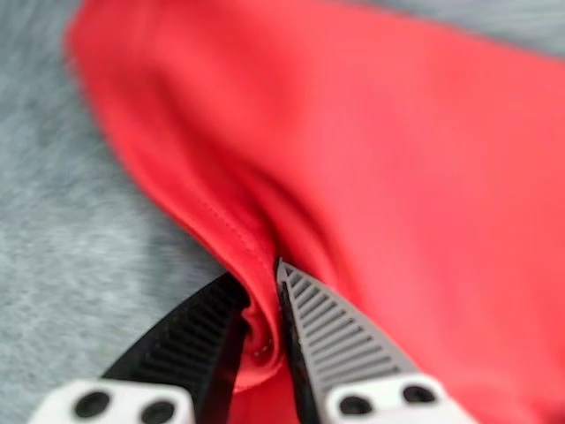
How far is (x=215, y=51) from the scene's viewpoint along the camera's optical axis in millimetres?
105

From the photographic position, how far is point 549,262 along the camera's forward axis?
4.84 inches

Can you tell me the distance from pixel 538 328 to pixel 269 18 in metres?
0.12

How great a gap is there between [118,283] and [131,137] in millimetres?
52

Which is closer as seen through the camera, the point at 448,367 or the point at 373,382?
the point at 373,382

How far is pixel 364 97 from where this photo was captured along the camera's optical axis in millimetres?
112

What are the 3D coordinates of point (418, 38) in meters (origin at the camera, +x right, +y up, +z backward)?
(0.039, 0.046, -0.109)

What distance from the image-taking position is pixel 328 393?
73mm

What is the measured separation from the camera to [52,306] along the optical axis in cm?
13.8

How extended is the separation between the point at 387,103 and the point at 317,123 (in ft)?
0.07

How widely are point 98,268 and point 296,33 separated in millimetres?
97

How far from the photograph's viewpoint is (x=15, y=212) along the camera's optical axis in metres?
0.13

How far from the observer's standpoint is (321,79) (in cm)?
10.9

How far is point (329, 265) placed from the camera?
4.73 inches

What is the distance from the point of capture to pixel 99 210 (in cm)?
12.8

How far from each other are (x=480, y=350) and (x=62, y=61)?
155mm

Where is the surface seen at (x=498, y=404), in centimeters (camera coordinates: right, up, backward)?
(7.3, -6.4, -13.2)

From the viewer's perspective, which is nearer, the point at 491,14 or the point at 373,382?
the point at 373,382

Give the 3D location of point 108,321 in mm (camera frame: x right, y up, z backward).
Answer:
(-58, -40, -140)

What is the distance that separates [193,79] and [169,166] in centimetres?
2.6
